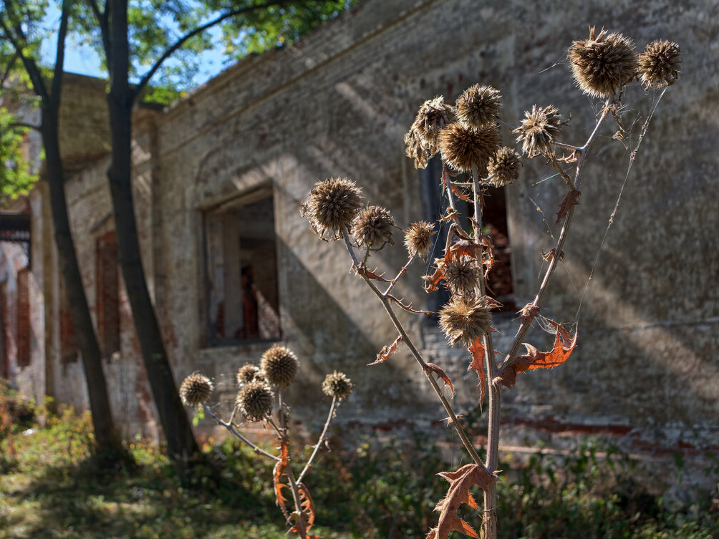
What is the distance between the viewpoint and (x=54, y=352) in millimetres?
14705

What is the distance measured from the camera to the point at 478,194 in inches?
82.8

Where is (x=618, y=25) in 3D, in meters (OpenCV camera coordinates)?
(2.14, -2.02, 5.76)

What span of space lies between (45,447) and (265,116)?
6.39 metres

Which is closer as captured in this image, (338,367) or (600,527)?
(600,527)

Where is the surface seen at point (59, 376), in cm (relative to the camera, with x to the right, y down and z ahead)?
(-638, 229, 1448)

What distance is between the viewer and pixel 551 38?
6.20 metres

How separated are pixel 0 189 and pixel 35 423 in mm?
5916

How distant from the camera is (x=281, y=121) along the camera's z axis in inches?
357

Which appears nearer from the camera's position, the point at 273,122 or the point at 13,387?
the point at 273,122

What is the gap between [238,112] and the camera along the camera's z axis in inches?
386

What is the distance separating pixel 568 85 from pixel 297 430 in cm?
513

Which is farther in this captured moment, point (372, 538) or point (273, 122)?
point (273, 122)

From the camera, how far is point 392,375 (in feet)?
24.7

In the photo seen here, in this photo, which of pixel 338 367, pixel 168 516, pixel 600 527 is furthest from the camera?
pixel 338 367

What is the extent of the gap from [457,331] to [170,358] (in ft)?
31.0

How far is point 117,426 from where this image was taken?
39.4 feet

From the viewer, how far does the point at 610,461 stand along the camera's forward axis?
5.19m

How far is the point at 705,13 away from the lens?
17.4ft

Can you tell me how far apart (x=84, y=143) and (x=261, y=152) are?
327 inches

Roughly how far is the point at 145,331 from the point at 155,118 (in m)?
4.91

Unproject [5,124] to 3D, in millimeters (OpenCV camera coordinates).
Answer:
(-5436, -2233, 10385)

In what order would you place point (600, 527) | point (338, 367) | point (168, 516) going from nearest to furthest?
1. point (600, 527)
2. point (168, 516)
3. point (338, 367)
